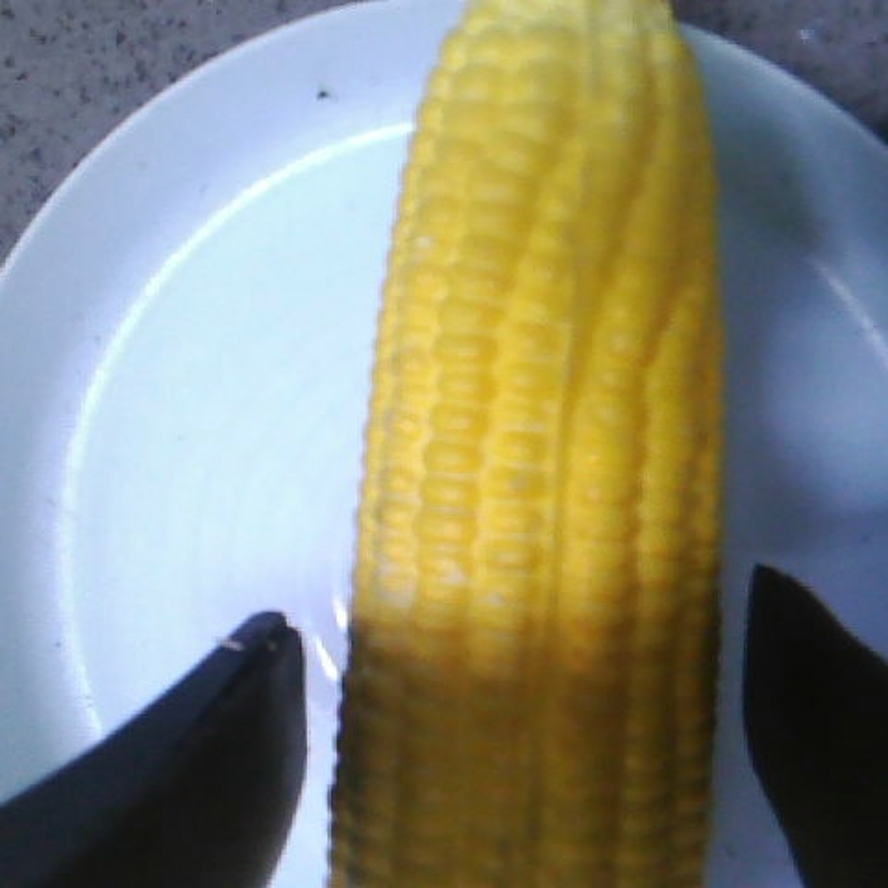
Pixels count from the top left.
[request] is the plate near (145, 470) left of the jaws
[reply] Yep.
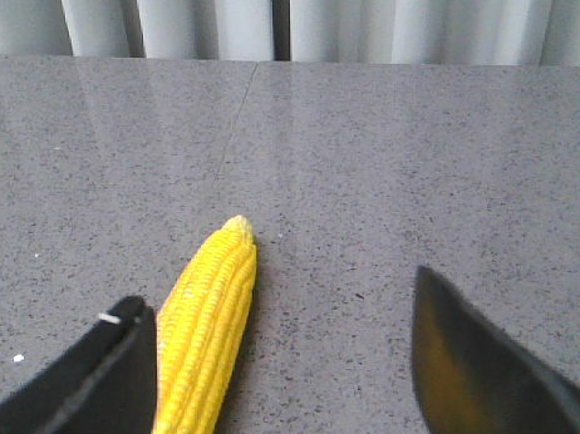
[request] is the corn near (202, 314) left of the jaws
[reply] Yep.
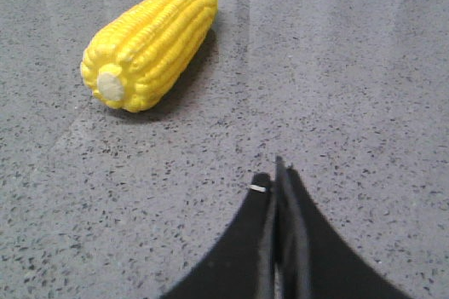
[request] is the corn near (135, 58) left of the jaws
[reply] Yep.
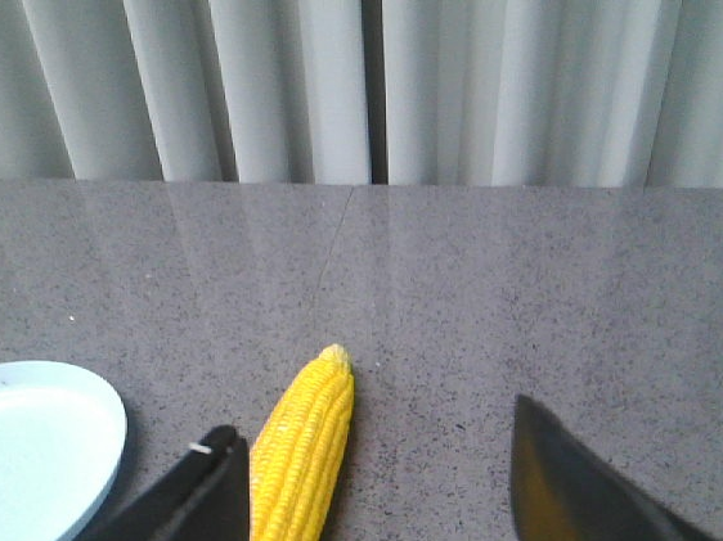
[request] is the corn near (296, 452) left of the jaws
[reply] Yep.
